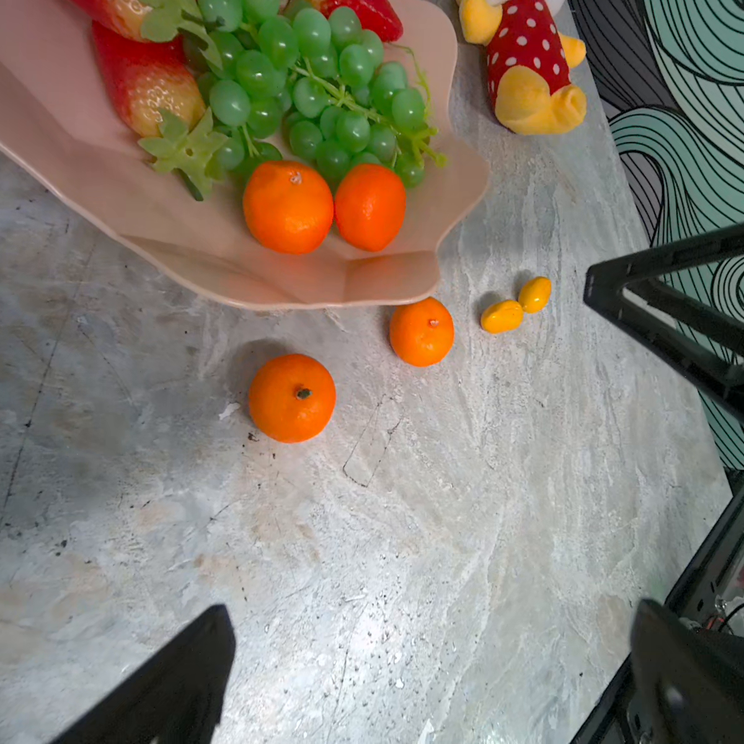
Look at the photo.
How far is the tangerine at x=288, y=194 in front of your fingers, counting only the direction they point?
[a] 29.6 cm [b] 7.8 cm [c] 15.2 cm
[c]
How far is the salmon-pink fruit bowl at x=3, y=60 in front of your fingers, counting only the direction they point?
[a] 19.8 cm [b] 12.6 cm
[b]
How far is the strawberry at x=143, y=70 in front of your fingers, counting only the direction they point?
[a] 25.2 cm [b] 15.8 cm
[b]
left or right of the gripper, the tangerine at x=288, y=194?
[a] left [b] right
[a]
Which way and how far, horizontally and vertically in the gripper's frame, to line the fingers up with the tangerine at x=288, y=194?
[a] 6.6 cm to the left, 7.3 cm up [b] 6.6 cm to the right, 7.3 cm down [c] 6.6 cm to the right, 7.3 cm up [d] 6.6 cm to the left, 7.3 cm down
[a]
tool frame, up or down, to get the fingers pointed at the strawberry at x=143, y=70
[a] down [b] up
[b]
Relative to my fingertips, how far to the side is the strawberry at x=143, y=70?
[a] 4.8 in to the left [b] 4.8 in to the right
[a]
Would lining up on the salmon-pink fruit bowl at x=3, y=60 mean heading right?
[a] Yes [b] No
[b]
